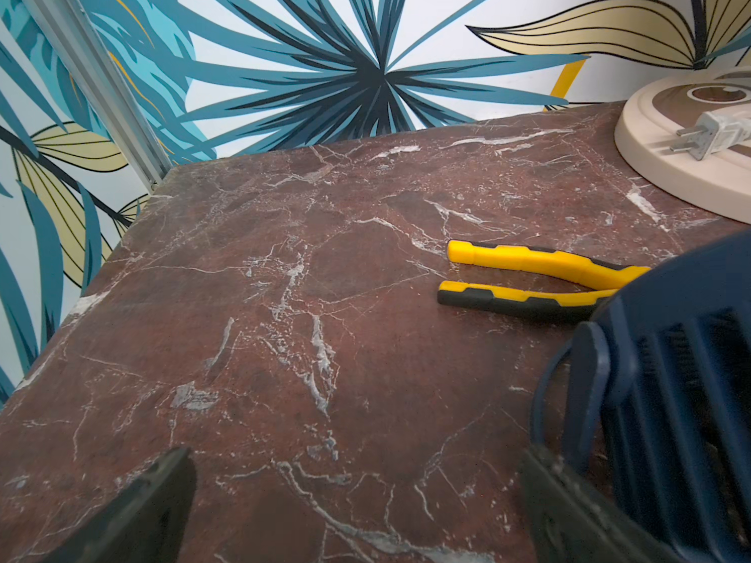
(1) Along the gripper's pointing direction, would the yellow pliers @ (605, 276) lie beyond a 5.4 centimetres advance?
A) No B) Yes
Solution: B
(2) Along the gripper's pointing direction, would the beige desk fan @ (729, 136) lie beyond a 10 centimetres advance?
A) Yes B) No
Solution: A
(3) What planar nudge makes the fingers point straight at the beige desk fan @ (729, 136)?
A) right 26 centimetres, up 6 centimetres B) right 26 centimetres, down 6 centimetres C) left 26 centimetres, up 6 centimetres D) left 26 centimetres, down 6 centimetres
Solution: A
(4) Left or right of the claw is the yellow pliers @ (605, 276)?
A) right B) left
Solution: A
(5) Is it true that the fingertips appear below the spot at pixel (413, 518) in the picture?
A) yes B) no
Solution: B
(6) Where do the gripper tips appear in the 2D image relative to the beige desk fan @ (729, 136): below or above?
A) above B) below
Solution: B
